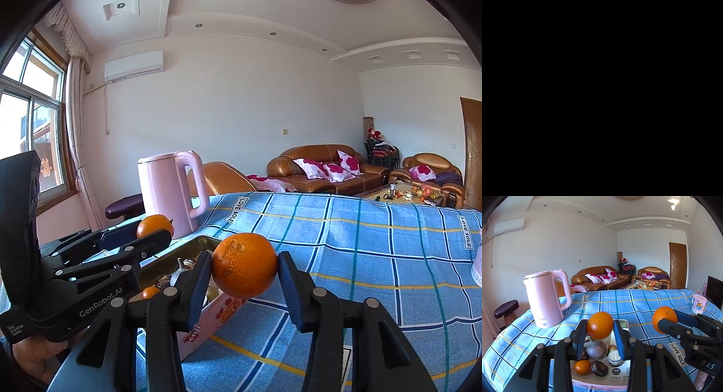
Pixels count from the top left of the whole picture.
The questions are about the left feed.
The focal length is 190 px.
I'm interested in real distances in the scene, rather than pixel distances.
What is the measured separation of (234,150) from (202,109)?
2.350ft

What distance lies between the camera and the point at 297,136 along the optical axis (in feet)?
9.033

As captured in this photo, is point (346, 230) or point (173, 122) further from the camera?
point (173, 122)

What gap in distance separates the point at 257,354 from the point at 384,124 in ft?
15.153

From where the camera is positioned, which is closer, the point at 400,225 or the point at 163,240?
the point at 163,240

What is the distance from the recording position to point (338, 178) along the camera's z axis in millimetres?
2225

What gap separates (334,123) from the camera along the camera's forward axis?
9.772 feet

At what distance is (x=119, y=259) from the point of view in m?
0.105

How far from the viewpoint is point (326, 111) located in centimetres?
285.5

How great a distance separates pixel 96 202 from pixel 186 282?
7.540 ft

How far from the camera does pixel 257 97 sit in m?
2.366

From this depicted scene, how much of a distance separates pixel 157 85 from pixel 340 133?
3.282 meters

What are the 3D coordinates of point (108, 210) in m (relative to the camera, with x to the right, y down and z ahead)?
(-1.352, 0.029, 1.500)

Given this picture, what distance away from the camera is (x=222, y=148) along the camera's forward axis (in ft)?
7.775

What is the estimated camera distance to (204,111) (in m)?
2.147

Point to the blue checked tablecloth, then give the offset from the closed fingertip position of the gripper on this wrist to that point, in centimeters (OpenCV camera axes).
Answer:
[362,255], offset (21.3, 5.0, 14.7)

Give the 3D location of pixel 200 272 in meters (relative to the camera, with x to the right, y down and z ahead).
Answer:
(-0.023, 0.035, 0.094)

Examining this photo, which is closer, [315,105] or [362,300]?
[362,300]

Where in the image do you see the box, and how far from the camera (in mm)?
(210, 316), 183 mm
